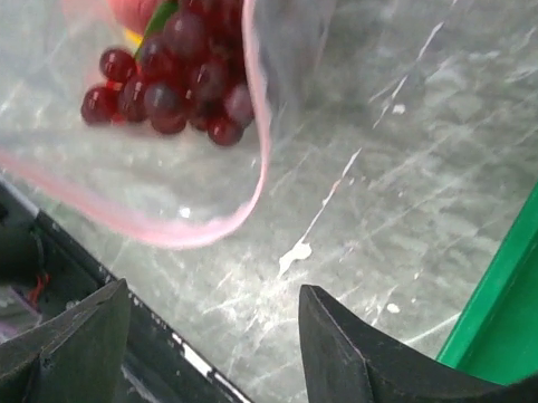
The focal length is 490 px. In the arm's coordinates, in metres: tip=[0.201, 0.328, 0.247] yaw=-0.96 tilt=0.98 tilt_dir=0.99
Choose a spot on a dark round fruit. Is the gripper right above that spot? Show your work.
Dark round fruit: at (117, 61)
Going straight down, the gripper lands at: (382, 262)
Offset right in the image ≈ -0.098 m
Offset up in the image ≈ 0.109 m
Image right, in the arm's axes = (cos(yaw), sin(yaw)) = (cos(-0.96), sin(-0.96)) = (0.574, -0.819)
Image up, in the arm's axes = (-sin(yaw), cos(yaw)) = (0.819, 0.574)
Move = offset right × image right + offset up × image up = -0.098 × (0.574, -0.819) + 0.109 × (0.819, 0.574) = (0.033, 0.143) m
New position = tip + move = (0.201, 0.328) + (0.033, 0.143) = (0.234, 0.471) m
Length of the move = √(0.033² + 0.143²) = 0.147 m
Lined up (within 0.02 m)? 0.147 ≥ 0.02, so no
